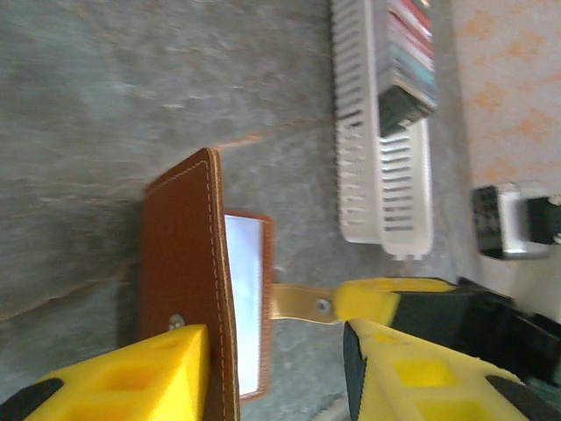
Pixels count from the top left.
Operator: I'd like the distance from the camera to the spot at pixel 483,190.
Robot: 0.194 metres
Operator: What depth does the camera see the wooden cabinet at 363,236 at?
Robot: This image doesn't seem to have a wooden cabinet in it.
